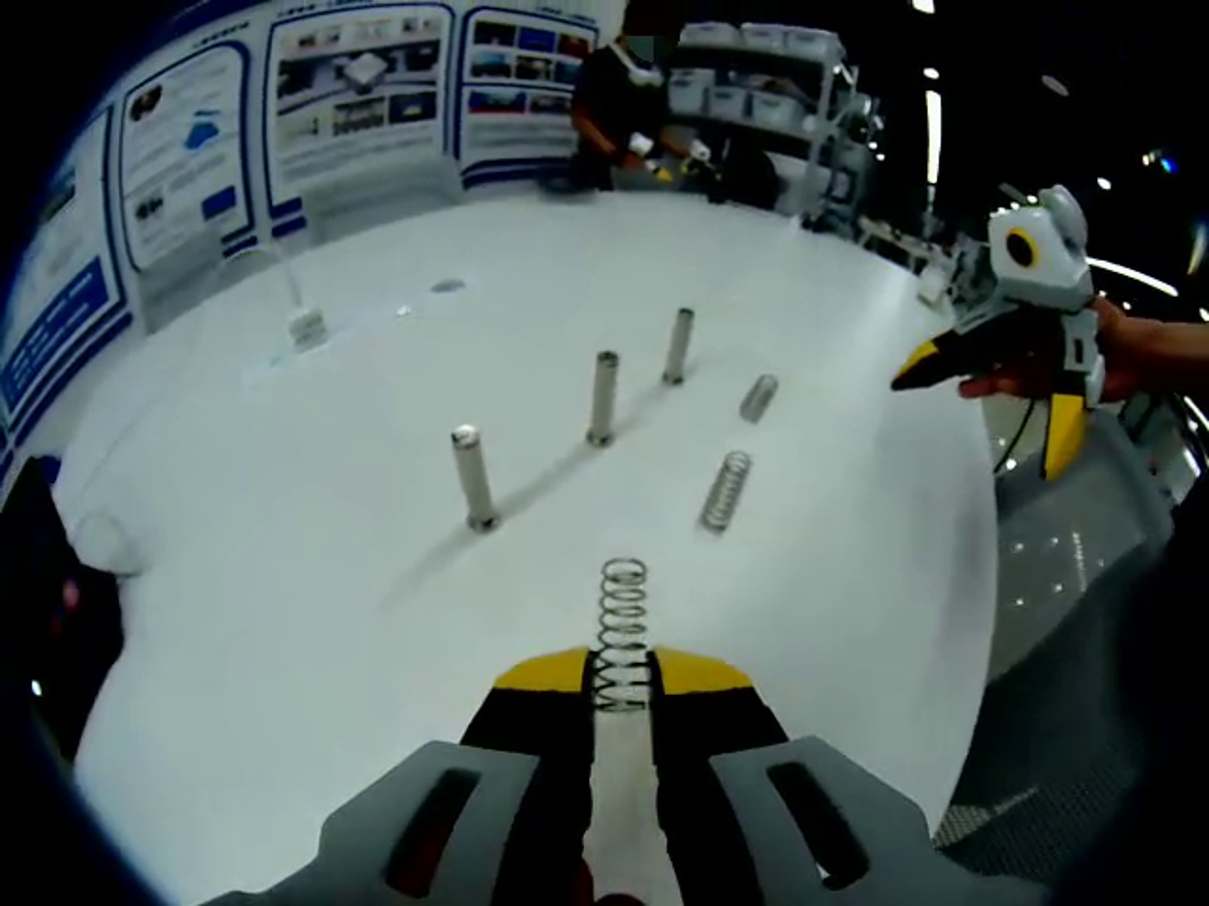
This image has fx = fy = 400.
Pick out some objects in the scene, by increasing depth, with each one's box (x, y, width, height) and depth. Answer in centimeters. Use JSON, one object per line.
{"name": "metal cylindrical post", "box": [451, 425, 48, 107], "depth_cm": 18.3}
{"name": "metal cylindrical post", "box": [587, 351, 33, 96], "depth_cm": 23.2}
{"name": "metal cylindrical post", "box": [663, 308, 32, 77], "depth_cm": 25.8}

